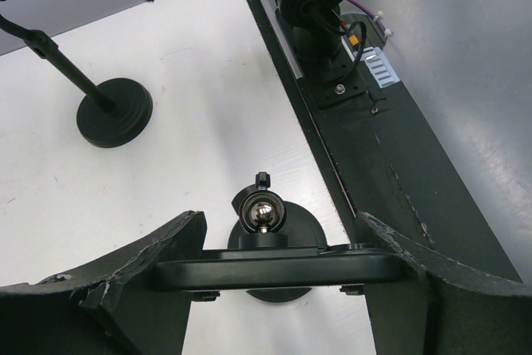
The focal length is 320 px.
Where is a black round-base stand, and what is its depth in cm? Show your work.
Position in the image: (108, 129)
Opposite edges: (87, 140), (141, 86)
Span in pixels = √((141 − 87)² + (140 − 86)²) = 76 px
Actual span ≈ 10.8 cm
Distance = focal length × actual span / span in pixels = 320 × 10.8 / 76 = 45.5 cm
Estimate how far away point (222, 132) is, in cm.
44.1
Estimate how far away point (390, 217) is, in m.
0.370
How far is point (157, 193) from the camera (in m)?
0.421
